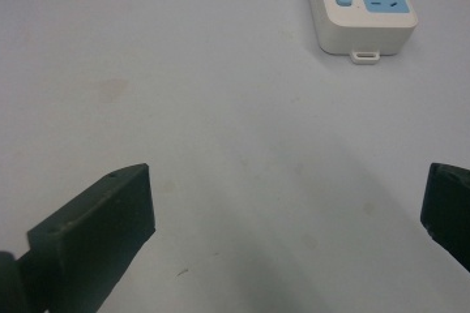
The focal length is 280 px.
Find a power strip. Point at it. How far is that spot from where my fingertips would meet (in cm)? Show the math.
Where the fingertips would meet: pixel (284, 172), depth ~ 11.2 cm
Power strip: pixel (367, 21), depth ~ 20.9 cm
Forward = object depth - fingertip depth = 20.9 - 11.2 = 9.7 cm
Right of the fingertips ~ 6.9 cm
Down from the fingertips ~ -10.6 cm
Total distance = sqrt(forward**2 + right**2 + down**2) = sqrt(9.7**2 + 6.9**2 + (-10.6)**2) = 15.9 cm
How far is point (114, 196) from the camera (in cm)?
7.2
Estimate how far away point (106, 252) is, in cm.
6.9
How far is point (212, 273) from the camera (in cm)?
14.9
